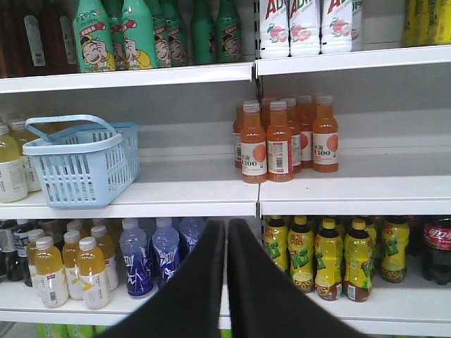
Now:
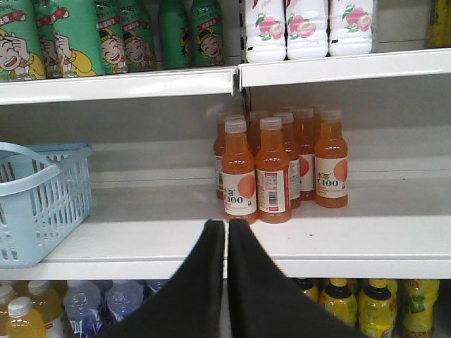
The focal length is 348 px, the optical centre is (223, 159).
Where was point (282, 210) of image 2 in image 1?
[286, 171]
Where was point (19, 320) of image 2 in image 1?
[87, 253]
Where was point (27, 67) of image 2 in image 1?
[105, 62]
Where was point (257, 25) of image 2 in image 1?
[268, 32]
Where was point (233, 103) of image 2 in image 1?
[249, 92]
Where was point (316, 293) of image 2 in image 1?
[312, 236]
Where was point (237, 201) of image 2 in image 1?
[252, 164]
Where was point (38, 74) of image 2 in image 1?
[112, 67]
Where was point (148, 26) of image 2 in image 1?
[183, 31]
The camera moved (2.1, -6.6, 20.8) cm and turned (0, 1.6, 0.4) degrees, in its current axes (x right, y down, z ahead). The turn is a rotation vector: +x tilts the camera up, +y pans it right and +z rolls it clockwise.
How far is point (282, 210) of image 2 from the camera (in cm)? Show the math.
In image 1: (286, 171)
Lens distortion: small
Without the rotation = (286, 171) rotated by (0, -1.6, -0.4) degrees = (276, 171)
Shift in y = 171 - 210 = -39 px
Pixels from centre = 171 - 159 = 12 px
Depth = (focal length * move down - pixels from centre * move ahead) / shift = (348 * (-6.6) - 12 * 20.8) / (-39) = (-2296.8 - 249.6) / (-39) = -2546.4 / (-39) = 65.3 cm
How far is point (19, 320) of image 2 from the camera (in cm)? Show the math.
In image 1: (87, 253)
Lens distortion: small
Without the rotation = (87, 253) rotated by (0, -1.6, -0.4) degrees = (76, 255)
Shift in y = 255 - 320 = -65 px
Pixels from centre = 255 - 159 = 96 px
Depth = (focal length * move down - pixels from centre * move ahead) / shift = (348 * (-6.6) - 96 * 20.8) / (-65) = (-2296.8 - 1996.8) / (-65) = -4293.6 / (-65) = 66.1 cm
